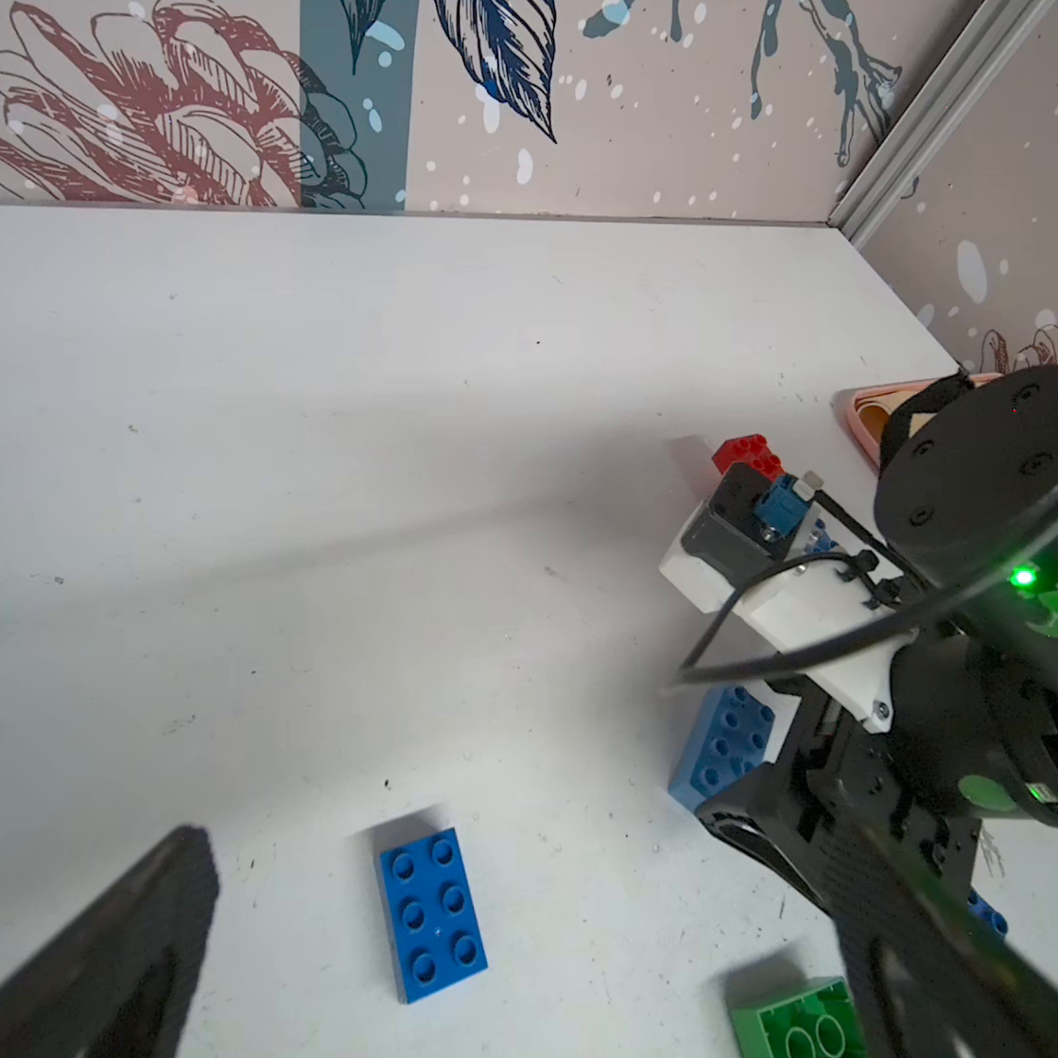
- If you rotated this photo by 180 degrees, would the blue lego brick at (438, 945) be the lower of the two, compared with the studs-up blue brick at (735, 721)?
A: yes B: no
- B
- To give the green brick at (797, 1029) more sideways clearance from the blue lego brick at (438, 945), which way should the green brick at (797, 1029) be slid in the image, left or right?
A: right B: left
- A
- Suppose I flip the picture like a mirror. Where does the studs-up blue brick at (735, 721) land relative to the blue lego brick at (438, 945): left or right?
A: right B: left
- B
